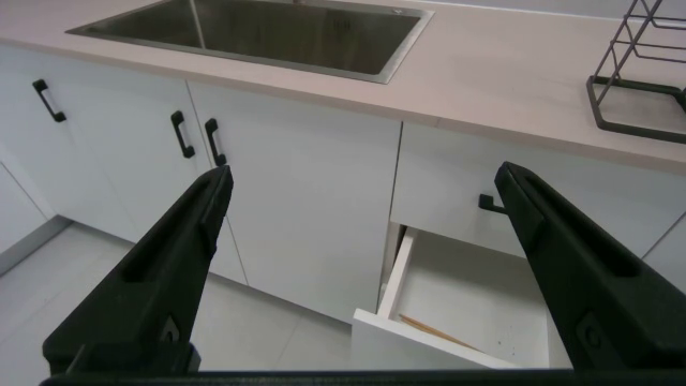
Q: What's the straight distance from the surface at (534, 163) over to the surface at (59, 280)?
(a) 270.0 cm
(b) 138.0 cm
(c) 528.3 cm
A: (b)
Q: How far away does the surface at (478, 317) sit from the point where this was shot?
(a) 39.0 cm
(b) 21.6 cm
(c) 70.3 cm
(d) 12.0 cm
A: (c)
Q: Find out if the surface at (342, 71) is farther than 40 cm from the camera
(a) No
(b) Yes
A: (b)
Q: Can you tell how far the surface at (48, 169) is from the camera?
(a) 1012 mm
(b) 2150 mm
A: (a)
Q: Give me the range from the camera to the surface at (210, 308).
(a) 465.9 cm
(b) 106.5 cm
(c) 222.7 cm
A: (b)
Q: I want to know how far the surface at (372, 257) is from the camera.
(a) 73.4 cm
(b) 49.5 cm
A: (a)
